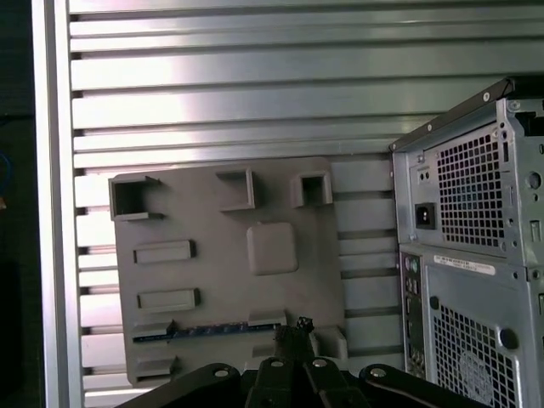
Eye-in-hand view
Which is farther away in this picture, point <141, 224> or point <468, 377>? point <141, 224>
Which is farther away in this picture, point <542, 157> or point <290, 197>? point <290, 197>
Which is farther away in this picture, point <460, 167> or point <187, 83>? point <187, 83>
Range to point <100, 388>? 33 centimeters
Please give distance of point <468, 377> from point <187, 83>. 35 centimeters
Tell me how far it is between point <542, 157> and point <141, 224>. 31 centimeters
